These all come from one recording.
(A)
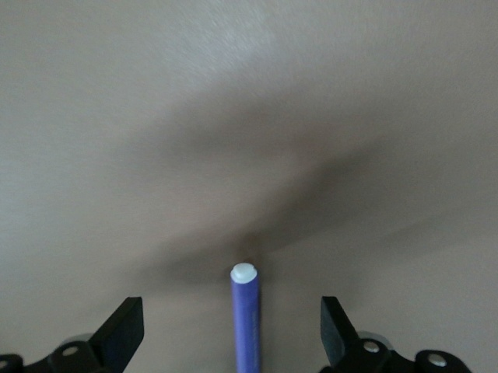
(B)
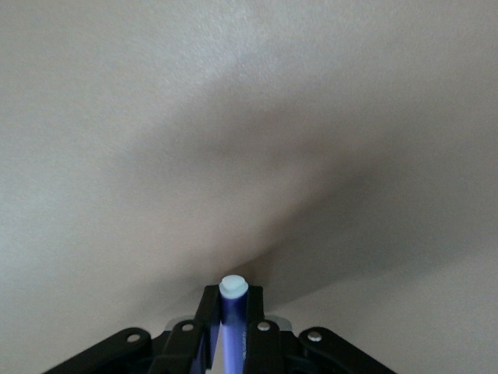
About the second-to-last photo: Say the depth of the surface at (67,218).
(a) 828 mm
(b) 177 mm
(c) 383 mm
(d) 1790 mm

(b)

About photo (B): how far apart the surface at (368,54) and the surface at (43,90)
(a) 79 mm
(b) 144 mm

(b)

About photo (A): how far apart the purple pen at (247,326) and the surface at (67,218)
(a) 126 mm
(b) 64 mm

(a)

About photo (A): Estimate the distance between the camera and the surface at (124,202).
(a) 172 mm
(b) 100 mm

(a)

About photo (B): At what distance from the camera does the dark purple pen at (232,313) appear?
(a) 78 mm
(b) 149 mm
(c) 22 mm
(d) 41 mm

(b)

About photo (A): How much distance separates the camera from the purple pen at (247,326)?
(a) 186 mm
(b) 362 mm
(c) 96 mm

(a)

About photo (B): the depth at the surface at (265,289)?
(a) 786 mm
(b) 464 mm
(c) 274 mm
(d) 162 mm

(d)

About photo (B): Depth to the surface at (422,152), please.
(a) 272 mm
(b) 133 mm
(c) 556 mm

(b)

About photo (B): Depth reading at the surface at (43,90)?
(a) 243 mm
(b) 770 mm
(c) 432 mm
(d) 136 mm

(d)

